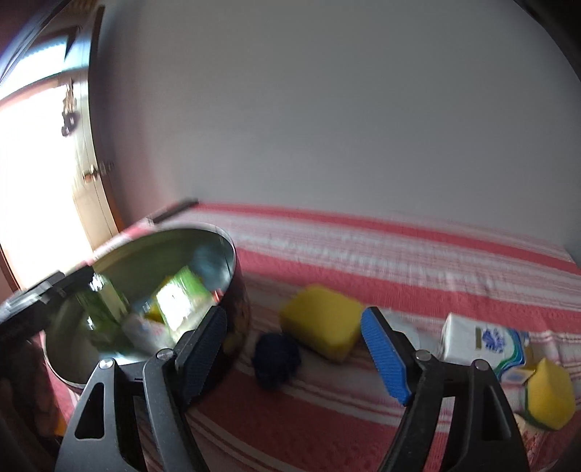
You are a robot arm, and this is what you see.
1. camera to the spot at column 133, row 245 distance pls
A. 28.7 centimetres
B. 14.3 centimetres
A
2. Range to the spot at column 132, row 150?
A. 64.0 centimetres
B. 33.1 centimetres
A
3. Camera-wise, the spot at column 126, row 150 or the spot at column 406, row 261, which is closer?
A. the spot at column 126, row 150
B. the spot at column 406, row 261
B
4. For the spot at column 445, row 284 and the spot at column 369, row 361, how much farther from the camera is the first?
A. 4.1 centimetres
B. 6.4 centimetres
B
